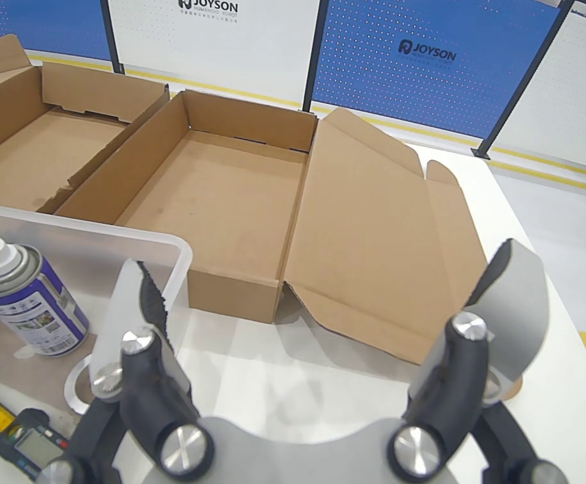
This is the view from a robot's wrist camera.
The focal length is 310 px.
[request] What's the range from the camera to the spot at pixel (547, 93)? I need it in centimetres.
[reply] The camera is 199.1 cm from the spot at pixel (547, 93).
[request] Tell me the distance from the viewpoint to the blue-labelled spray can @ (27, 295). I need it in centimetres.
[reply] Looks like 19.7 cm.
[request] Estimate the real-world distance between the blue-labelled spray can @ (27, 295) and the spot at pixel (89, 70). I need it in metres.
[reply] Somewhere around 0.414 m.
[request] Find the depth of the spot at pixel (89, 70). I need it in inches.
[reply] Somewhere near 18.1 in.
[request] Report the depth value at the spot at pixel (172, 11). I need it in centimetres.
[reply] Roughly 206.7 cm.
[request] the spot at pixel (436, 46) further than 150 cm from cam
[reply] yes
